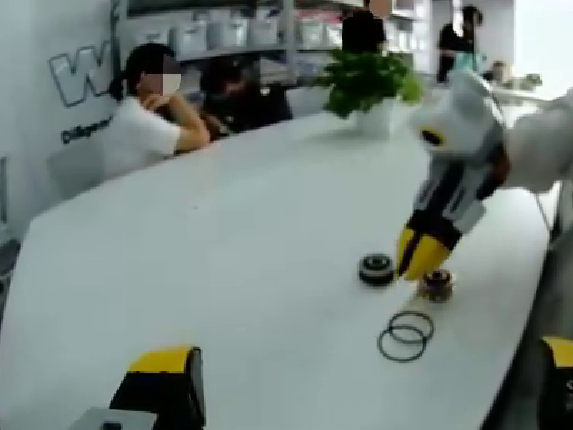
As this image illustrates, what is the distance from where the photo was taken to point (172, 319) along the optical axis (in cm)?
32.7

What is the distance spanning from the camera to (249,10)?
246.2cm

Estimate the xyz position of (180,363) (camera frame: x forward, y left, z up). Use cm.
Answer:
(9.4, 4.0, -5.1)

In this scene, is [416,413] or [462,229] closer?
[416,413]

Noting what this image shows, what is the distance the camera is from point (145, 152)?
40.92 inches

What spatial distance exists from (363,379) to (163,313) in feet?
0.802

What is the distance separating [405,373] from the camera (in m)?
0.215

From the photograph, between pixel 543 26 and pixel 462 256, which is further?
pixel 543 26

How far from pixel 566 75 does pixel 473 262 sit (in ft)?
16.762

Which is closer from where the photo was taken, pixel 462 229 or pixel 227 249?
pixel 462 229

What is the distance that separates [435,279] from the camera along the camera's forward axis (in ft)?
0.932

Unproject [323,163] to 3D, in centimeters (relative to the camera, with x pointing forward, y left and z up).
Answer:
(74.6, -9.1, 12.8)

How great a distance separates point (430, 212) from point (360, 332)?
136 mm

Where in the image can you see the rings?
(406, 336)

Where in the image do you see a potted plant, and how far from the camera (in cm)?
[367,87], 83.5 cm

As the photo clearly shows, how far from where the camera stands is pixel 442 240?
24.2cm

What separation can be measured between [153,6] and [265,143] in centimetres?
189.2

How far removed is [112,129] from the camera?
0.997 meters

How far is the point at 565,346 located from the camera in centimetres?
6.6
